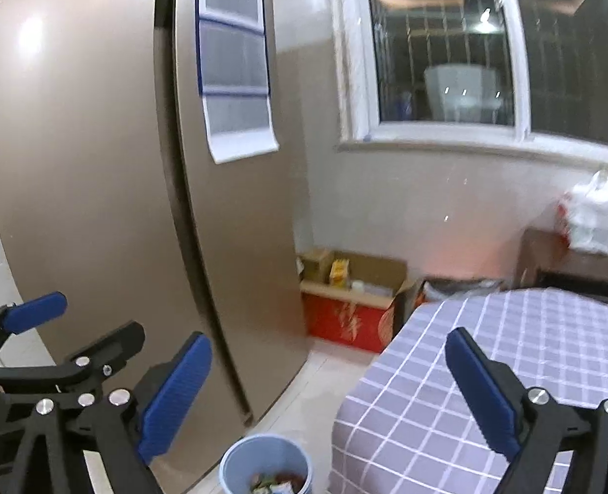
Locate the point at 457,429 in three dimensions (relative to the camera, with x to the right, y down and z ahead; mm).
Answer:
(165, 203, 256)

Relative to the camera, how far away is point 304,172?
1.492 metres

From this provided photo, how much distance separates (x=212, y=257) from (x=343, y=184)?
2.658 feet

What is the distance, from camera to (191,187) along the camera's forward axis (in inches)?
27.88

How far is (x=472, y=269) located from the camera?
3.916 feet

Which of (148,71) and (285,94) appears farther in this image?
(285,94)

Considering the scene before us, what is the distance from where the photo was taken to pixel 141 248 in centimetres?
60.8

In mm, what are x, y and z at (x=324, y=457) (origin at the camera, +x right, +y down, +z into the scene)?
(58, 748, 885)

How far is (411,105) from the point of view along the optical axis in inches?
49.74

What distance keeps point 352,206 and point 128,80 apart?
1.115 m

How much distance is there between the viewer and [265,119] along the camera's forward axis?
92.1cm

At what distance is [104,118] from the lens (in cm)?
47.7

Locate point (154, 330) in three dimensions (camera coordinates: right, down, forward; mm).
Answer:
(-365, 201, 652)

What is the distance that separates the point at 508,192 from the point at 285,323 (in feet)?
3.449

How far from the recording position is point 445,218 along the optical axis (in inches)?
46.99

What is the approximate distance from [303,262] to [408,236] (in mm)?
502

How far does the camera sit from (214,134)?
74.5 centimetres

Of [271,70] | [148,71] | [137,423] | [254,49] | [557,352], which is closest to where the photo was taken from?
[137,423]

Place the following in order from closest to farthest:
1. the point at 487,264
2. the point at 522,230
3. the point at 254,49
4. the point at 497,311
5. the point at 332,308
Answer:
1. the point at 497,311
2. the point at 254,49
3. the point at 522,230
4. the point at 487,264
5. the point at 332,308

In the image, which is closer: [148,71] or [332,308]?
[148,71]

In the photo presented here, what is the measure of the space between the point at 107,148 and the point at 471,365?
26.24 inches

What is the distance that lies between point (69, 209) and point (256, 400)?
909 millimetres
